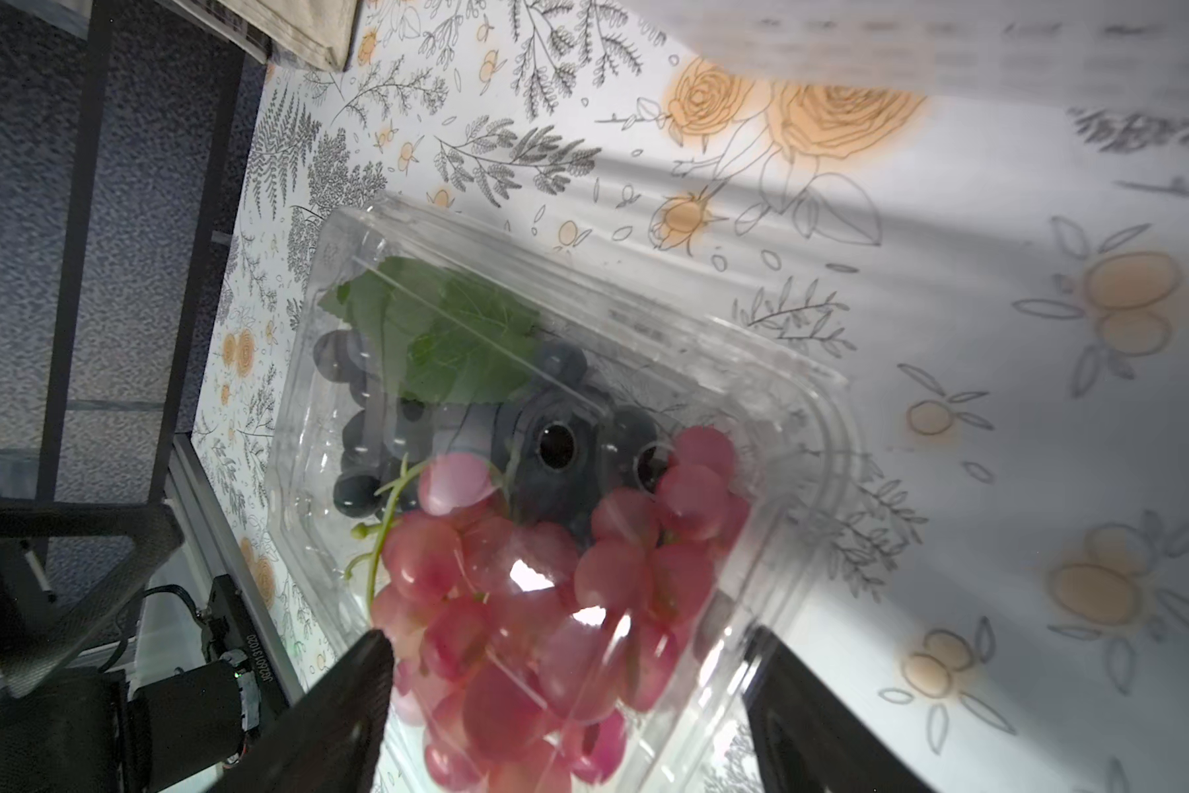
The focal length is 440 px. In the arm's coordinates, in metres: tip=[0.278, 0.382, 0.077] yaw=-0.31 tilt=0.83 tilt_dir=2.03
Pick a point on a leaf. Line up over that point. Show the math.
Leaf: pixel (1072, 240)
Where the gripper would land: (680, 582)
Offset right in the picture ~ 0.091 m
Offset up in the picture ~ 0.085 m
Picture right, in the arm's axes = (cos(yaw), sin(yaw)) = (cos(-0.31), sin(-0.31)) = (0.952, -0.305)
Picture up, in the arm's axes = (-sin(yaw), cos(yaw)) = (0.305, 0.952)
Move = offset right * picture right + offset up * picture up = 0.091 * (0.952, -0.305) + 0.085 * (0.305, 0.952) = (0.113, 0.053) m
Target = tip + move = (0.278, 0.382) + (0.113, 0.053) = (0.391, 0.435) m
Distance to move = sqrt(0.113**2 + 0.053**2) = 0.125 m
Lined up before the move (within 0.02 m)? 0.125 >= 0.02, so no
